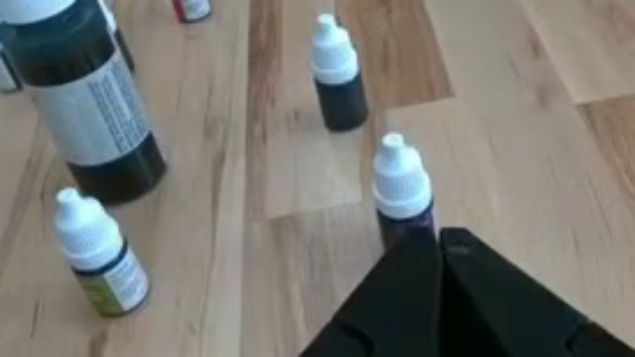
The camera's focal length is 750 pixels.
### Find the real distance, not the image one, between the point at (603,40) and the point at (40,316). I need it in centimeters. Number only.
24.7

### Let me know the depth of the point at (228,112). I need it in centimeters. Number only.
32.7

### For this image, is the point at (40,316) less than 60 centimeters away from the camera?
Yes.

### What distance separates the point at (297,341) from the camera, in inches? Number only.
9.2

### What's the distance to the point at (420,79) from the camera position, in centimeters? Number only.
31.8

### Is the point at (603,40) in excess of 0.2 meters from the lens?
Yes.

